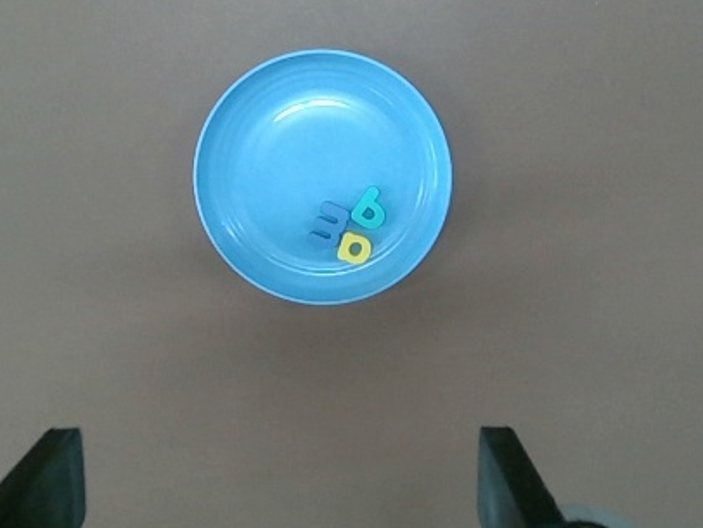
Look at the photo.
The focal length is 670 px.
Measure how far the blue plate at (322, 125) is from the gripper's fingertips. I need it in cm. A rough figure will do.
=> Roughly 38 centimetres.
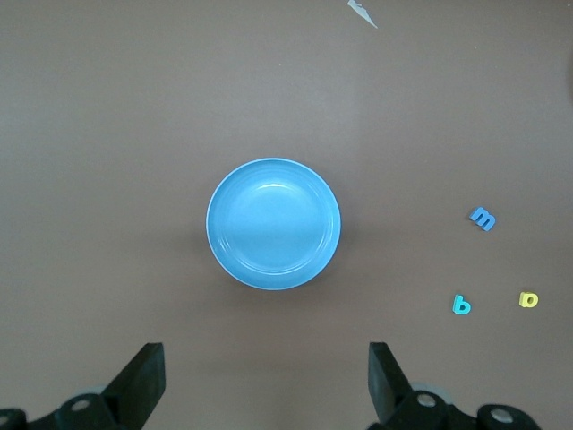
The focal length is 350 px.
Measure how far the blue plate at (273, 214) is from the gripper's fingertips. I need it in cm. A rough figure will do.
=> Roughly 37 centimetres.
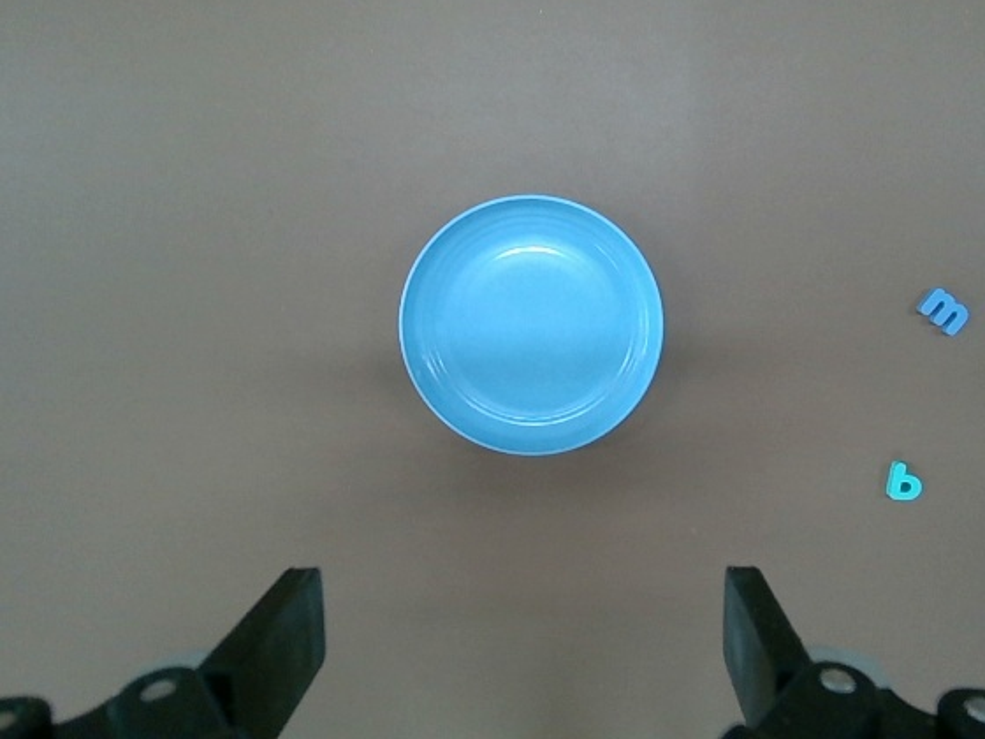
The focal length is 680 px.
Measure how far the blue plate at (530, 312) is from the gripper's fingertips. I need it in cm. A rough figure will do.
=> Roughly 37 centimetres.
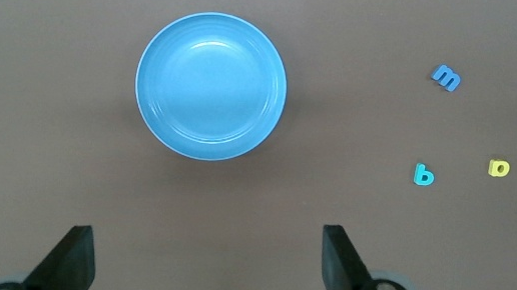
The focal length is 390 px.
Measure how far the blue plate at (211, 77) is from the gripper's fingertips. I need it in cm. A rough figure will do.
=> Roughly 37 centimetres.
